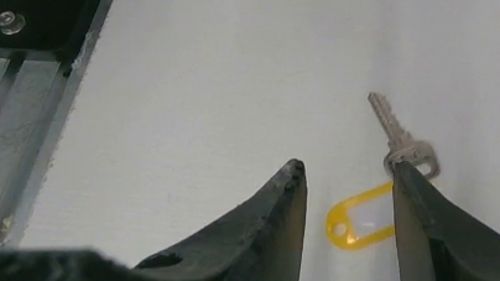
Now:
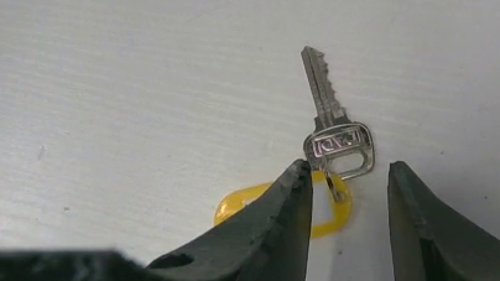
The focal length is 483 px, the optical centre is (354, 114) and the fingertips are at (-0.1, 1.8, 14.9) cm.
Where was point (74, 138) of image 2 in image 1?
[196, 182]
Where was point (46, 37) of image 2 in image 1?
[158, 107]
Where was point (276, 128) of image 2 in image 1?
[358, 154]
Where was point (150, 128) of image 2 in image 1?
[256, 167]
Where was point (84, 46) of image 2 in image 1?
[192, 110]
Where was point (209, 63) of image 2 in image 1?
[296, 114]
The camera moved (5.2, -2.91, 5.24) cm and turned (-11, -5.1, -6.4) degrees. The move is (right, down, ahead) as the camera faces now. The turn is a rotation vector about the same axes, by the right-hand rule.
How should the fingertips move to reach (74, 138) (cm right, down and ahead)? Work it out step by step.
In image 1: (196, 182)
Lens distortion: small
Corrected for the turn = (196, 182) rotated by (11, 5.1, 6.4) degrees = (242, 73)
Parallax in x = 242 - 74 = 168 px
Pixels from centre = 242 - 354 = -112 px
Depth = (focal length * move right - pixels from centre * move ahead) / parallax = (483 * 5.2 - (-112) * 5.24) / 168 = (2511.6 - (-586.88)) / 168 = 3098.48 / 168 = 18.4 cm
Right of the camera = (x - centre x) * depth / focal length = (74 - 354) * 18.4 / 483 = -10.7 cm
Down from the camera = (y - centre y) * depth / focal length = (138 - 114) * 18.4 / 483 = 0.9 cm
From the fingertips = (right, down, depth) - fingertips = (-10.7, 0.9, 18.4) - (-0.1, 1.8, 14.9) = (-10.6, -0.9, 3.5) cm
Between the fingers? no
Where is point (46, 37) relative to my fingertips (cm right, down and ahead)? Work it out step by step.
In image 1: (158, 107)
Lens distortion: small
Corrected for the turn = (158, 107) rotated by (11, 5.1, 6.4) degrees = (209, -5)
Parallax in x = 209 - 46 = 163 px
Pixels from centre = 209 - 354 = -145 px
Depth = (focal length * move right - pixels from centre * move ahead) / parallax = (483 * 5.2 - (-145) * 5.24) / 163 = (2511.6 - (-759.8)) / 163 = 3271.4 / 163 = 20.1 cm
Right of the camera: about -13.0 cm
Down from the camera: about -3.2 cm
From the fingertips = (right, down, depth) - fingertips = (-13.0, -3.2, 20.1) - (-0.1, 1.8, 14.9) = (-12.9, -5.0, 5.2) cm
Between the fingers? no
